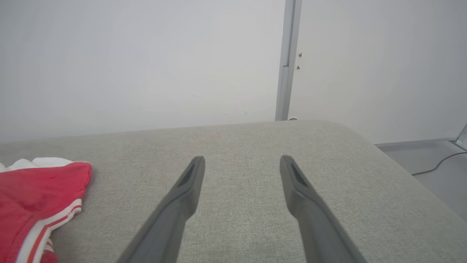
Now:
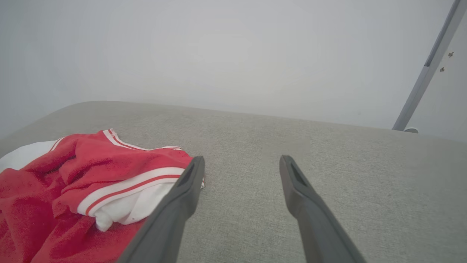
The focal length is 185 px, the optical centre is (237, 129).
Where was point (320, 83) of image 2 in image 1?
[206, 91]
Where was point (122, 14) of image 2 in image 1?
out of view
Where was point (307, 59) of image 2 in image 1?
[187, 71]
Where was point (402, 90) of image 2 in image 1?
[272, 88]
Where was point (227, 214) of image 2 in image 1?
[76, 239]
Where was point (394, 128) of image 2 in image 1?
[277, 119]
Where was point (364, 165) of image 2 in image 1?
[229, 154]
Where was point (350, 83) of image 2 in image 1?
[231, 88]
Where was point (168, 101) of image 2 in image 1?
[47, 134]
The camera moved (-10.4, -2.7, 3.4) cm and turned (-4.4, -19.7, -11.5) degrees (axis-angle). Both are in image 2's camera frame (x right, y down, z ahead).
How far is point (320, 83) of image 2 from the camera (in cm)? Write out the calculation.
Same point in image 1: (206, 91)
Lens distortion: small
With the camera's turn undone = (206, 91) rotated by (4.4, 19.7, 11.5) degrees = (280, 76)
Shift in x = 280 - 320 = -40 px
Pixels from centre = 280 - 237 = 43 px
Depth = (focal length * move right - pixels from centre * move ahead) / shift = (185 * (-10.4) - 43 * 3.4) / (-40) = (-1924 - 146.2) / (-40) = -2070.2 / (-40) = 51.8 cm
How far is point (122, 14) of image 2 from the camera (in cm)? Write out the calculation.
Same point in image 1: out of view, so can't triangulate
Estimated depth ~ 52.9 cm
